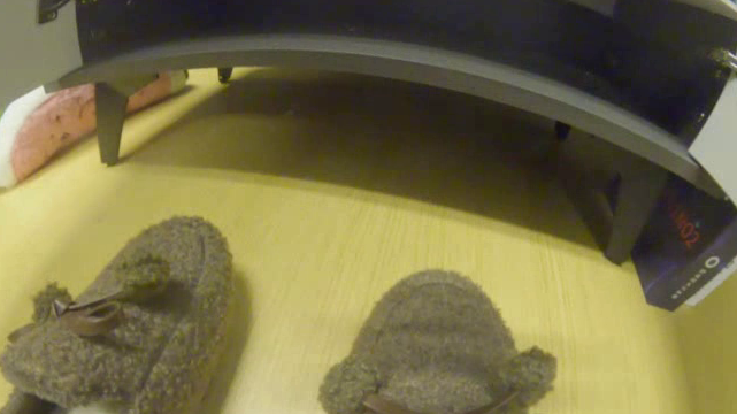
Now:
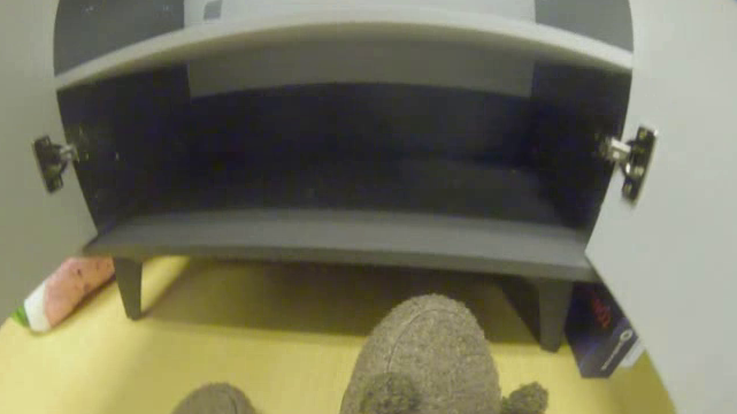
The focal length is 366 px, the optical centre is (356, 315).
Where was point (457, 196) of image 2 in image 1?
[533, 64]
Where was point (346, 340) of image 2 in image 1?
[368, 196]
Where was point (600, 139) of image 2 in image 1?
[711, 49]
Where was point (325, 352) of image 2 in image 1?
[340, 205]
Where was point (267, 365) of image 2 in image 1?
[262, 213]
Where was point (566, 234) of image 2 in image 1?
[662, 130]
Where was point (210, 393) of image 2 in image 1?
[171, 227]
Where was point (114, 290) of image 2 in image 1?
[93, 139]
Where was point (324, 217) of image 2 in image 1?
[374, 41]
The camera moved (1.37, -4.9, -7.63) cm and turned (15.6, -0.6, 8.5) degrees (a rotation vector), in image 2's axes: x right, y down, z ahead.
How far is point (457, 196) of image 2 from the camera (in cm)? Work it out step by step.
Same point in image 1: (533, 64)
Lens distortion: too large to triangulate
Depth by eye ≈ 32.6 cm
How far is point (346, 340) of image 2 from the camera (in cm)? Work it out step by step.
Same point in image 1: (368, 196)
Lens distortion: too large to triangulate
Depth by eye ≈ 32.6 cm
